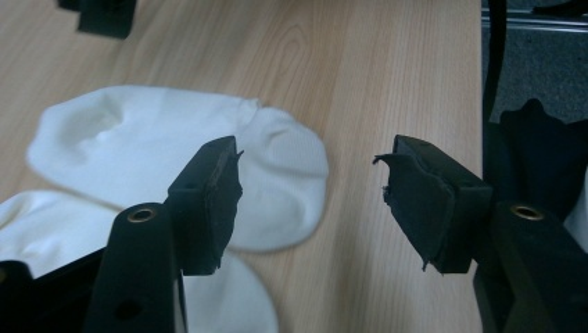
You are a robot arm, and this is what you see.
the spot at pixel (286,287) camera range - 14 centimeters.
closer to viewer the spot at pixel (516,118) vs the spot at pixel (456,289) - The spot at pixel (456,289).
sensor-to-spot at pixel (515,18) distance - 91 centimeters.
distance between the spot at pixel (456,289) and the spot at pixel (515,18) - 111 centimeters.
